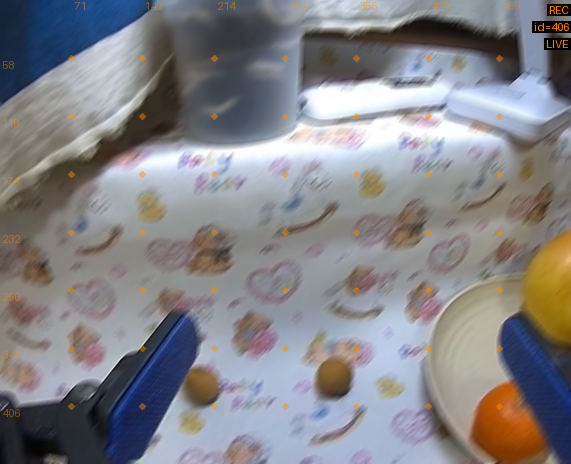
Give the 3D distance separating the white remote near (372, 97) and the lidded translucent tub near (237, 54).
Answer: approx 4.4 inches
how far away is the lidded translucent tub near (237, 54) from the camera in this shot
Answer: Approximately 7.1 inches.
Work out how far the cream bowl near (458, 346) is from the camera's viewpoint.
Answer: I'd estimate 9.1 inches.
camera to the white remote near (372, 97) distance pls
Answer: Estimated at 9.6 inches.
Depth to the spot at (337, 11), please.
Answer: The spot at (337, 11) sits about 8.6 inches away.
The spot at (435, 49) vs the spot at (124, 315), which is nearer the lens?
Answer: That's the spot at (124, 315).
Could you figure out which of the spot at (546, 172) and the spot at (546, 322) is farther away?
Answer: The spot at (546, 172) is further.
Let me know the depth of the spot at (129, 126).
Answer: About 9.5 inches from the camera.
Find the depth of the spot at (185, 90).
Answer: Roughly 7.9 inches.
